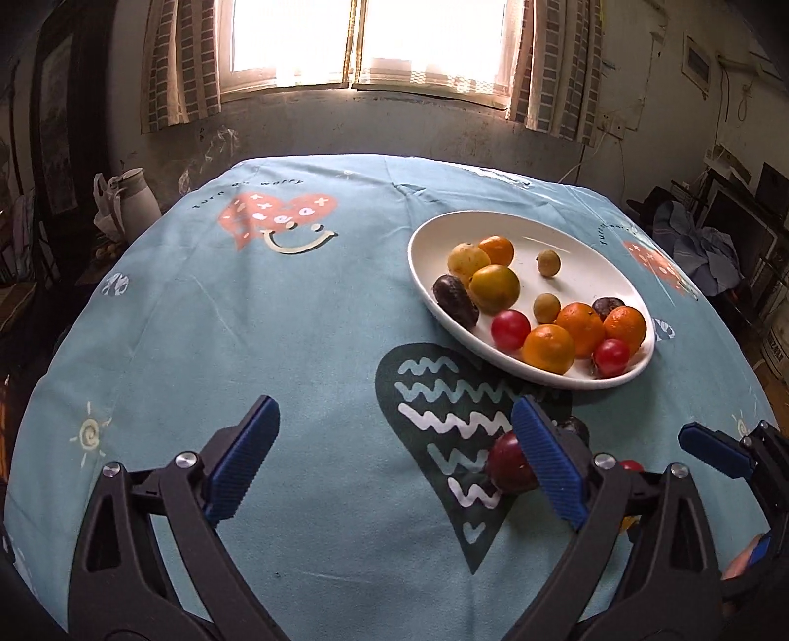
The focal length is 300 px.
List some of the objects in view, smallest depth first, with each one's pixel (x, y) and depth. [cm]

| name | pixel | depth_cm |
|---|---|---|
| dark purple fruit | [507, 467] | 13.2 |
| dark purple fruit | [573, 424] | 14.1 |
| yellow round fruit | [550, 348] | 17.4 |
| red cherry tomato | [611, 359] | 17.9 |
| orange tangerine | [627, 324] | 19.0 |
| orange tangerine | [584, 325] | 19.8 |
| red cherry tomato | [510, 329] | 20.1 |
| dark purple fruit | [450, 294] | 20.7 |
| yellow round fruit | [494, 289] | 22.6 |
| yellow round fruit | [546, 307] | 23.0 |
| dark purple fruit | [603, 306] | 23.9 |
| yellow round fruit | [465, 259] | 25.1 |
| yellow round fruit | [500, 250] | 27.3 |
| white plate | [585, 275] | 30.2 |

